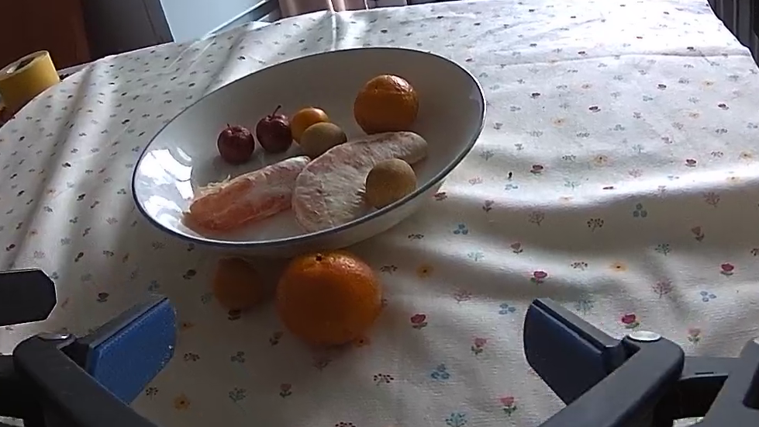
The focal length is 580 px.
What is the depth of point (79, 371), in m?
0.077
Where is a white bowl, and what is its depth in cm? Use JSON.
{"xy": [182, 160], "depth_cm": 35.8}
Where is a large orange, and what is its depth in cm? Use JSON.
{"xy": [329, 296], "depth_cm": 22.2}
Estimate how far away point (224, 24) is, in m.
1.230
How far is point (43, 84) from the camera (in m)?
0.615
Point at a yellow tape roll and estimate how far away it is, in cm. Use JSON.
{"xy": [27, 76], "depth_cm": 60.1}
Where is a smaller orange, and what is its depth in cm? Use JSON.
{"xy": [307, 115], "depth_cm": 35.9}
